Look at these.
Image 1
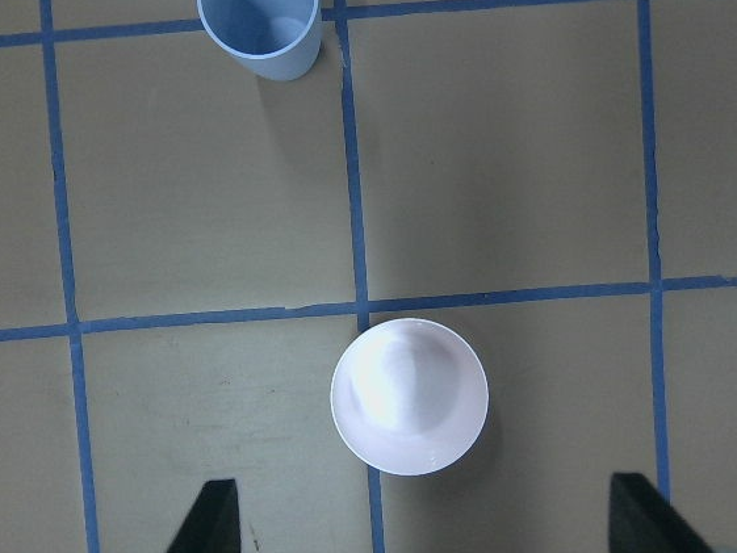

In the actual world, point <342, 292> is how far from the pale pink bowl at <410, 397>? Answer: About 10.1 centimetres.
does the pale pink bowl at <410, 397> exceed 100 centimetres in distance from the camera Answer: No.
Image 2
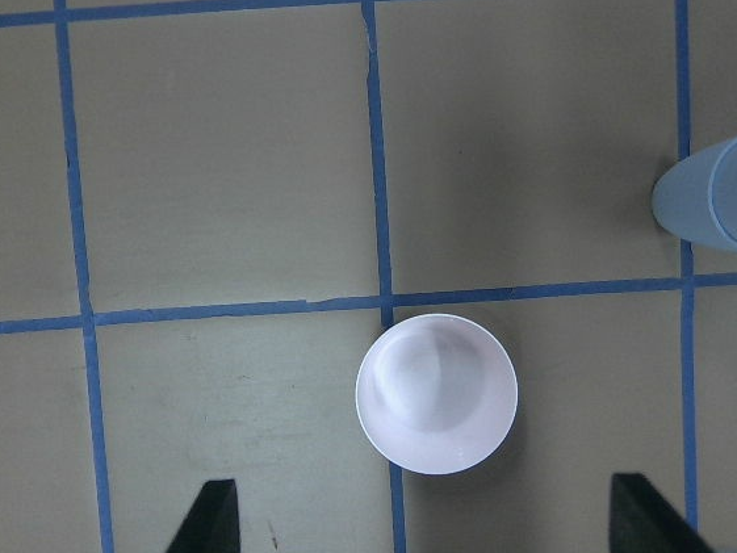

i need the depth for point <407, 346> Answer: About 47.9 centimetres.
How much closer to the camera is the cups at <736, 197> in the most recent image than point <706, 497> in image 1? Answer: 16.0 centimetres.
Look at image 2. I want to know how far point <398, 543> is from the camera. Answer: About 50.0 centimetres.
